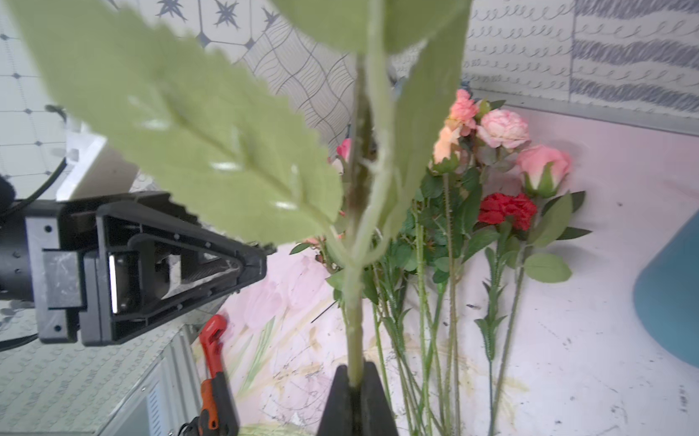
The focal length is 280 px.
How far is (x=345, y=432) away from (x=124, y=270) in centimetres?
13.3

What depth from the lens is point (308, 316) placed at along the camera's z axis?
0.477 metres

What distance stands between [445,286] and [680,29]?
1.162 feet

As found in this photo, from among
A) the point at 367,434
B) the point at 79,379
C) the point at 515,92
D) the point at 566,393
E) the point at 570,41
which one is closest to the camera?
the point at 367,434

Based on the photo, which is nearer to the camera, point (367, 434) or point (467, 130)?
point (367, 434)

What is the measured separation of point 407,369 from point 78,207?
1.144 ft

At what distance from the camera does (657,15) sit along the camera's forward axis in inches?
11.53

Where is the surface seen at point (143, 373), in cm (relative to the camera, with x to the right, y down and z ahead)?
(-46.4, 32.5, 63.1)

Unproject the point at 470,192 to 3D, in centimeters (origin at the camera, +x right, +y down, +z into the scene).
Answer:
(15.3, -3.1, 35.5)

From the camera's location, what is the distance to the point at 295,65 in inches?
22.32

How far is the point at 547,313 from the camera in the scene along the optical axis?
31.1cm

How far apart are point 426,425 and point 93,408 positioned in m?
0.712

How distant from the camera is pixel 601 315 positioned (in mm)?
287

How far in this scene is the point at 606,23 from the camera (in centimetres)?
32.7

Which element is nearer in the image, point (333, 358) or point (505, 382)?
point (505, 382)

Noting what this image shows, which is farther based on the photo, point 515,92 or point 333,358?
point 515,92

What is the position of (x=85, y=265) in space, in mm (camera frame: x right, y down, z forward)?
(-122, 20, 130)

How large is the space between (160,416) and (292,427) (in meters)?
0.328

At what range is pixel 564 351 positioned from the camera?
289 millimetres

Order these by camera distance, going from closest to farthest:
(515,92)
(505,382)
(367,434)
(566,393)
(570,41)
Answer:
(367,434)
(566,393)
(505,382)
(570,41)
(515,92)

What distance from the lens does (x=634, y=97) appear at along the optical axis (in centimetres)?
36.5

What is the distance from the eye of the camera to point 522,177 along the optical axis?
36.6 cm

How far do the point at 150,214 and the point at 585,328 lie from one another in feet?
1.281
